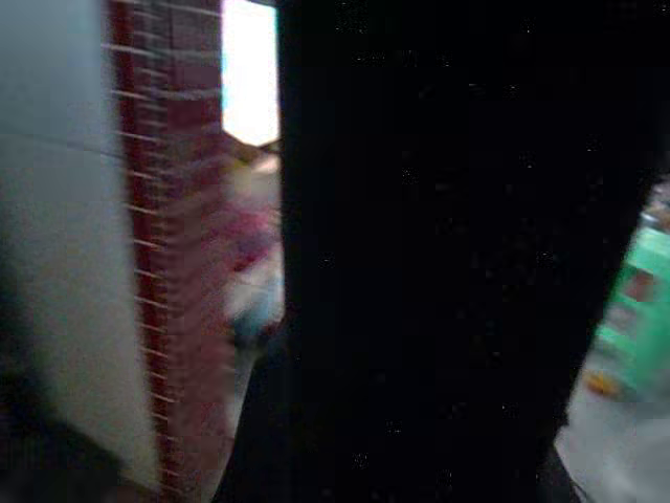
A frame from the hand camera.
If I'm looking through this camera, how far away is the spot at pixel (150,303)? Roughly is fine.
roughly 701 millimeters
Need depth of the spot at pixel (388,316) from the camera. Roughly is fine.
roughly 60 millimeters
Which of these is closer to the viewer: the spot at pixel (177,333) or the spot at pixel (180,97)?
the spot at pixel (180,97)
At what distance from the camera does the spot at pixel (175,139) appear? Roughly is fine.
roughly 600 millimeters
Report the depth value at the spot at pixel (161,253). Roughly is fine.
roughly 663 millimeters
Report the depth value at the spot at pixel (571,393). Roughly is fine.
roughly 62 millimeters
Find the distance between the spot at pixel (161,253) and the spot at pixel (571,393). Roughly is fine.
roughly 674 millimeters
